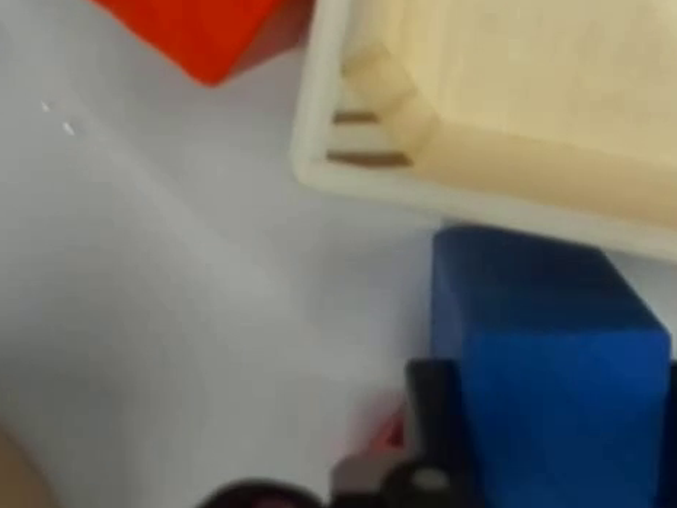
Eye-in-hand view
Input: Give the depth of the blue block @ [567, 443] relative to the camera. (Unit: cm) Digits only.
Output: 15.1
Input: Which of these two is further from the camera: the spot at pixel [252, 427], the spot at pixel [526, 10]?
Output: spot at pixel [252, 427]
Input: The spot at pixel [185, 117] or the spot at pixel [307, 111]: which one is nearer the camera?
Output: spot at pixel [307, 111]
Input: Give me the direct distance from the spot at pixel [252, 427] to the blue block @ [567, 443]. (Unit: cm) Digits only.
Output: 8.7
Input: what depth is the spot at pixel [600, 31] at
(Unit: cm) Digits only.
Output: 19.1
